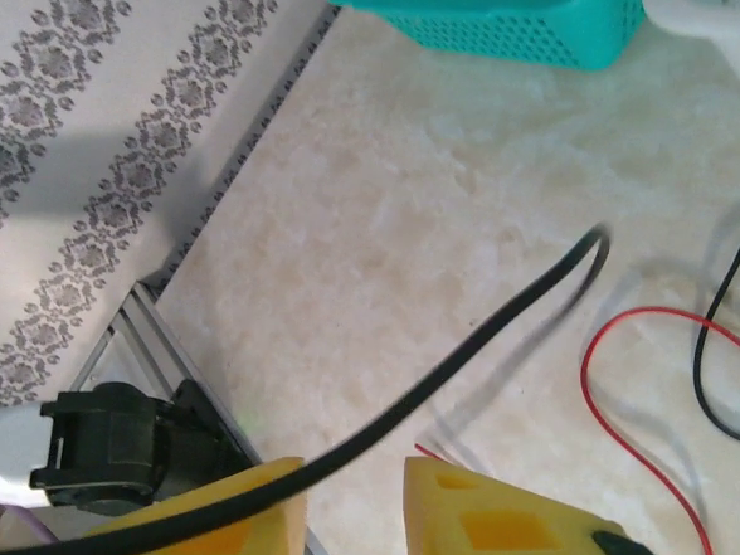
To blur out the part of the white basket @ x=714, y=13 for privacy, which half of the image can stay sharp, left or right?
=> left
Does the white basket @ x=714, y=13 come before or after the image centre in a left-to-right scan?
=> after
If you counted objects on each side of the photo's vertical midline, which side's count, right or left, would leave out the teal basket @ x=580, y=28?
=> left
